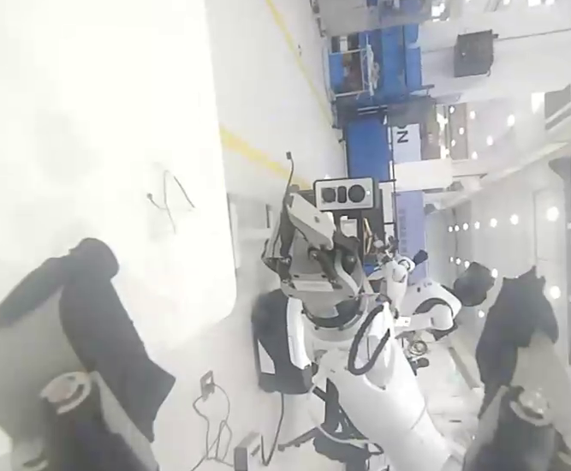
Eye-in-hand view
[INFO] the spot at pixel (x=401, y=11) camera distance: 530.0 cm
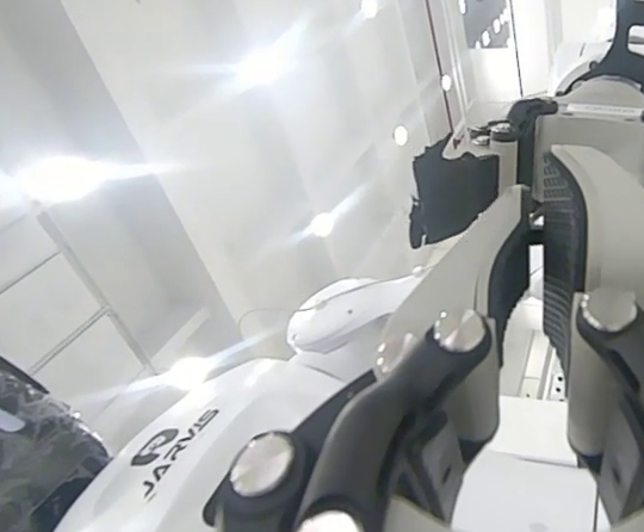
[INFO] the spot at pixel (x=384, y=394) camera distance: 9.4 cm
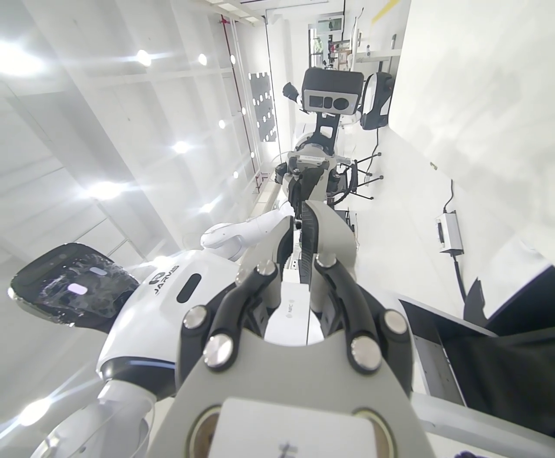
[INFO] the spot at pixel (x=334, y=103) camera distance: 26.4 cm
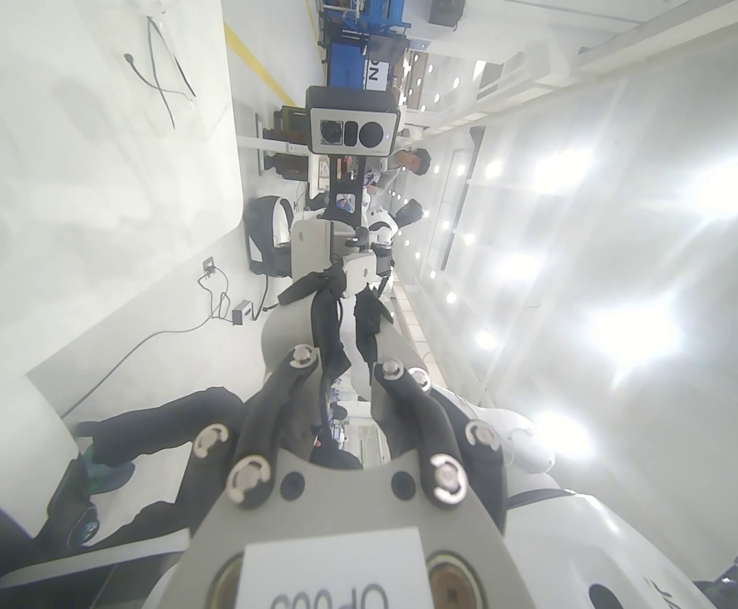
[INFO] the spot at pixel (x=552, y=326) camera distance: 426.3 cm
